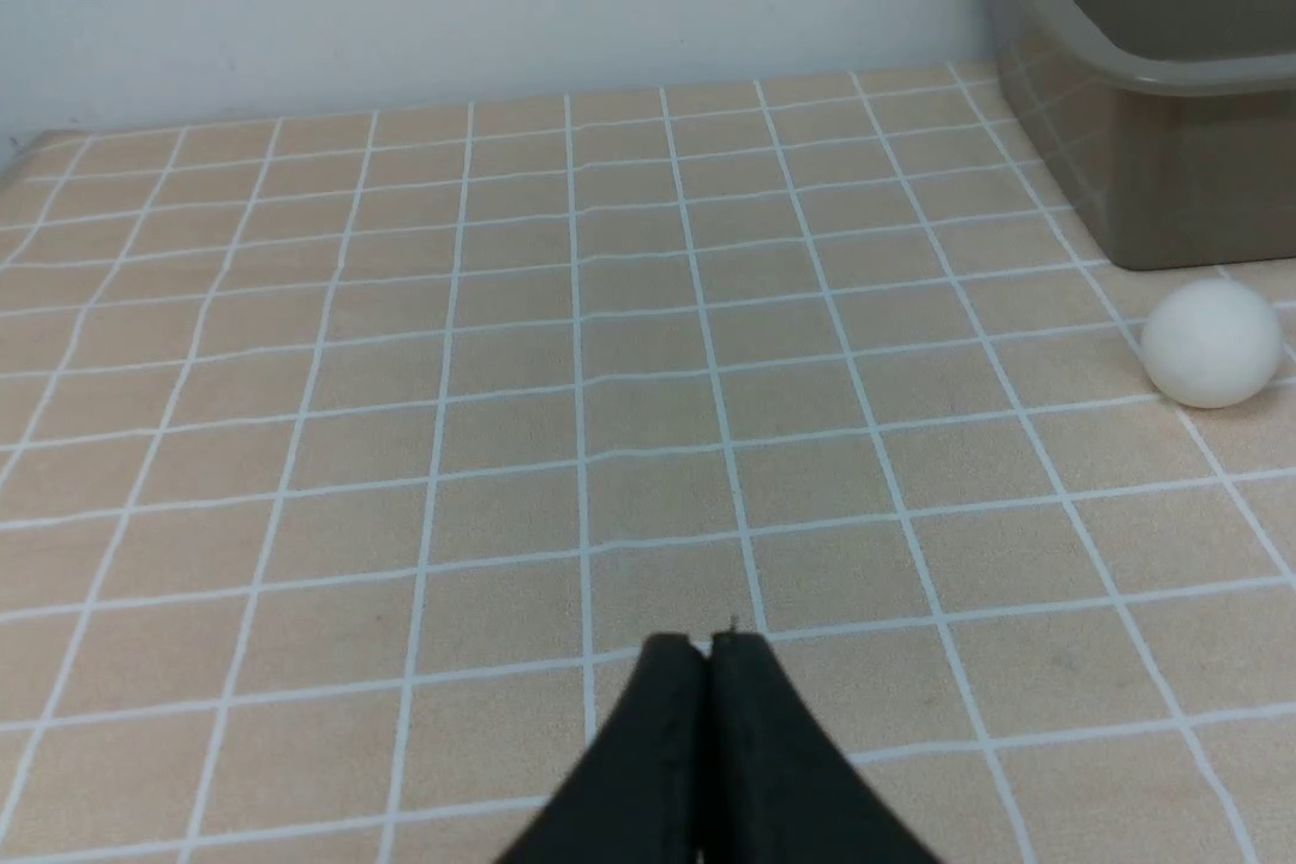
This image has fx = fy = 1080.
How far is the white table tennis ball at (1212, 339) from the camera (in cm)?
33.8
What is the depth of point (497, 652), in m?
0.29
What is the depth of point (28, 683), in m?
0.29
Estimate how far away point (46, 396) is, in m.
0.39
